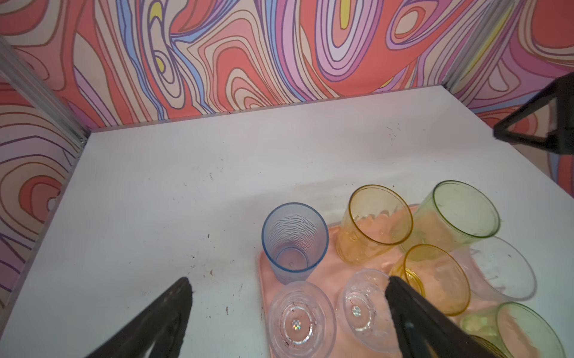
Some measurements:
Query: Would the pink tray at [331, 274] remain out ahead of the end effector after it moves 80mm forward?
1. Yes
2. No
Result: 1.
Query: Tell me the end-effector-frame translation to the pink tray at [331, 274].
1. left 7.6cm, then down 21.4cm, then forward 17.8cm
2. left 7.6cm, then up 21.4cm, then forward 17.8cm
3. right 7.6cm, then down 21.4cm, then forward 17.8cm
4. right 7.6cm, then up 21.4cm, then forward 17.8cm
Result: 3.
